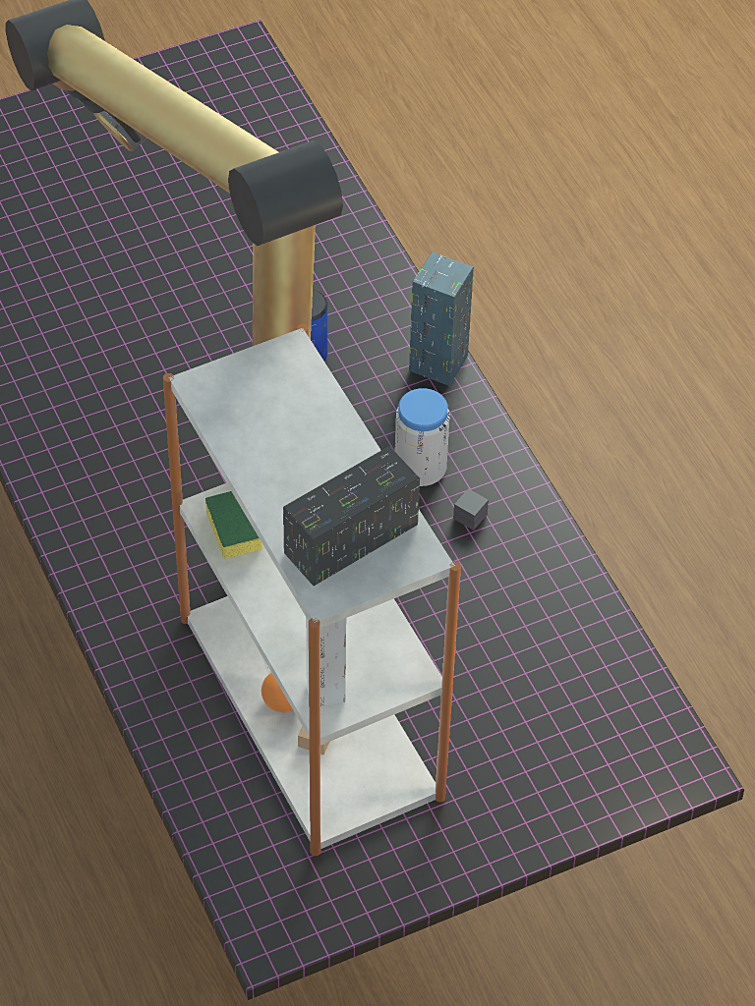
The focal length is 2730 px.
[request] How far back from the lens is the box @ (440, 318)? Round it.
[reply] About 4.2 m
[request] How far apart, point to point, are the box @ (440, 318) and the spot at pixel (238, 673)? Round it.
[reply] About 0.6 m
[request] Would you say the cube @ (470, 509) sits under 1.7 m away from the camera?
[reply] Nope
